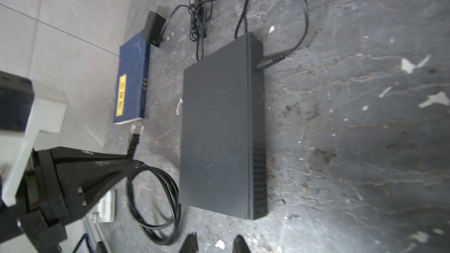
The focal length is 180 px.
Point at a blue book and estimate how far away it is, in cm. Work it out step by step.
Pixel: (134, 51)
Endpoints: (128, 122), (136, 34)
Span in pixels = √((136 - 128)² + (122 - 34)²) = 88 px
Real span ≈ 18.7 cm
Depth = focal length × real span / span in pixels = 180 × 18.7 / 88 = 38.2 cm
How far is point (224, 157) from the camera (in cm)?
17.4
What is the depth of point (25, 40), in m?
0.450
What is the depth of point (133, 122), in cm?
40.0
